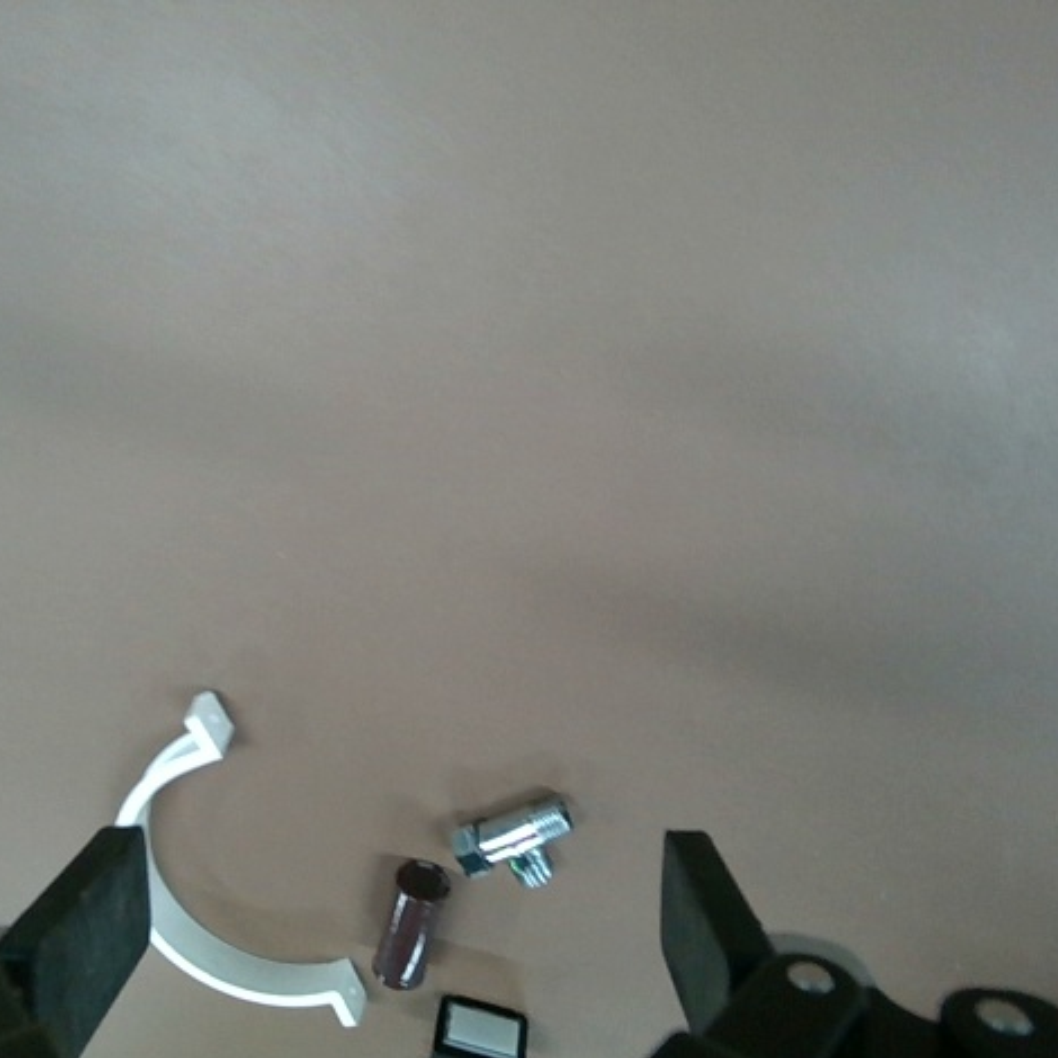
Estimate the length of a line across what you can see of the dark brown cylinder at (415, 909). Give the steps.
True span ≈ 6.6 cm
Endpoints: (395, 986), (428, 862)
Apparent span = √((428 - 395)² + (986 - 862)²) = 128 px
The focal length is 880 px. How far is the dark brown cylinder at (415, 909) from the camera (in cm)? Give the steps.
Depth = focal length × true span / apparent span = 880 × 6.6 / 128 = 45.4 cm
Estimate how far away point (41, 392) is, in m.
0.396
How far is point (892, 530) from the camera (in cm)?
37.7
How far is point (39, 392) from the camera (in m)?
0.396
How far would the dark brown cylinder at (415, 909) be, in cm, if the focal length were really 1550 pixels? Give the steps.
Depth = focal length × true span / apparent span = 1550 × 6.6 / 128 = 79.9 cm
